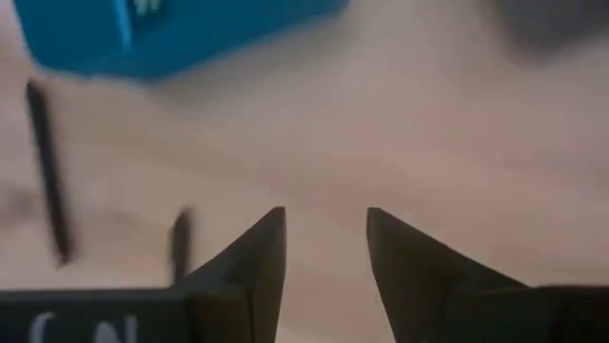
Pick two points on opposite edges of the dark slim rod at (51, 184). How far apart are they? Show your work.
Physical size ~ 14.5 cm
Opposite edges: (32, 81), (66, 262)
Size in the image = sqrt((66 - 32)**2 + (262 - 81)**2) = 184 px
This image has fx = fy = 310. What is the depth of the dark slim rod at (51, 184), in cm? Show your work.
Distance from the camera = focal length * physical size / size in the image = 310 * 14.5 / 184 = 24.4 cm
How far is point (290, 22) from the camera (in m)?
0.199
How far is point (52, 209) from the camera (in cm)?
23.8
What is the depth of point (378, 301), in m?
0.207
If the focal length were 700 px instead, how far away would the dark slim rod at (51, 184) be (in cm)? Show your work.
Distance from the camera = focal length * physical size / size in the image = 700 * 14.5 / 184 = 55.2 cm
